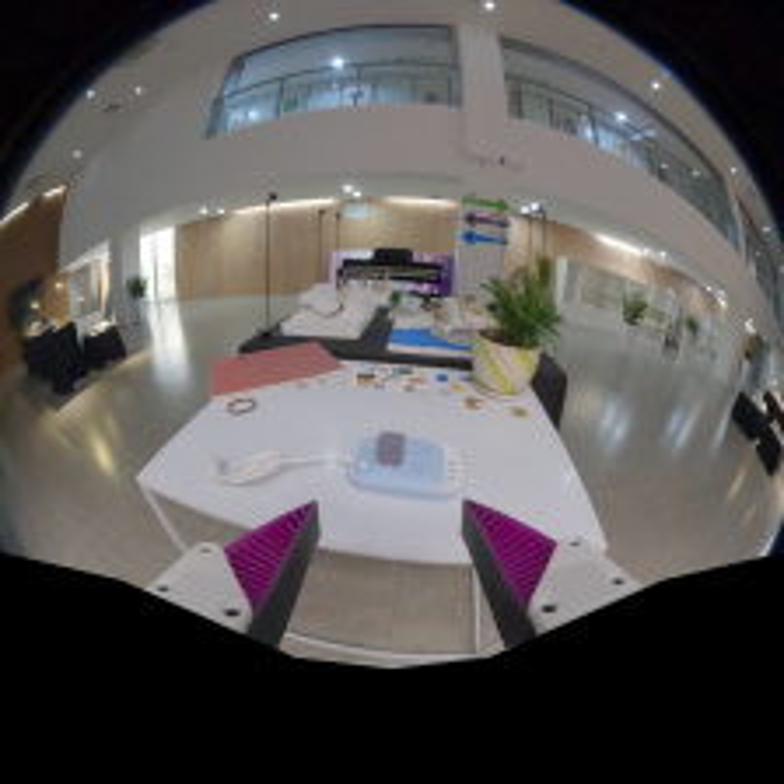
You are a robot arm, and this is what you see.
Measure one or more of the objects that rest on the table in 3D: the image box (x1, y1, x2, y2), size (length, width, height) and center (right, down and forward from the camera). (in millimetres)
1. light blue power strip: [350, 438, 466, 500], [181, 99, 33], [26, 126, 483] mm

